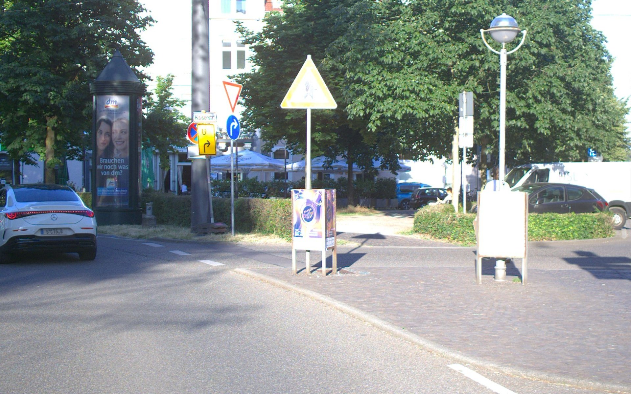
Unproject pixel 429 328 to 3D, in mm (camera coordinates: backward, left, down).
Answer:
(-11421, -1180, 1367)

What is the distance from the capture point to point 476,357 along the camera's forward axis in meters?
9.47

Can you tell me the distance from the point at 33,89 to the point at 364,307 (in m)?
24.6

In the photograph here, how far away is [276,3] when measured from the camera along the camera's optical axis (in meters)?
77.9

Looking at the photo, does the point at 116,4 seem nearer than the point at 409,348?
No

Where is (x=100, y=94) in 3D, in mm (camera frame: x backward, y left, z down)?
(-37290, 7041, -3235)

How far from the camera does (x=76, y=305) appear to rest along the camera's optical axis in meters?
14.1

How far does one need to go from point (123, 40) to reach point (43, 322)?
83.7 ft

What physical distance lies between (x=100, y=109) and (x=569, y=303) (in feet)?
84.2

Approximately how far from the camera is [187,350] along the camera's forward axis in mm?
10311

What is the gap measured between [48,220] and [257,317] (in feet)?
27.0

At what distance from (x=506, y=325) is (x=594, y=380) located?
3.38 m

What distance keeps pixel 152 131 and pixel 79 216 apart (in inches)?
745

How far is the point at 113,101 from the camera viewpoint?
3432 centimetres

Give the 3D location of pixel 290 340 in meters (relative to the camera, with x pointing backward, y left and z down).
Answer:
(-10.85, 0.22, 1.42)

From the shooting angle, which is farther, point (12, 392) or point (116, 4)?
point (116, 4)

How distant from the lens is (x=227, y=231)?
87.0 ft

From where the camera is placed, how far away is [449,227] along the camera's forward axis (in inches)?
1056

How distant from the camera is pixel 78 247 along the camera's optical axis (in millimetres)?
19868

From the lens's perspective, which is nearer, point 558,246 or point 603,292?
point 603,292

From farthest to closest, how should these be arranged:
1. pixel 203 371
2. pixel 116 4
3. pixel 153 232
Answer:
1. pixel 116 4
2. pixel 153 232
3. pixel 203 371

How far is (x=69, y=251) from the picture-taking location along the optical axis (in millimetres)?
19833

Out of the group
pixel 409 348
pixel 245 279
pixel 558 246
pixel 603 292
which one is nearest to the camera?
pixel 409 348
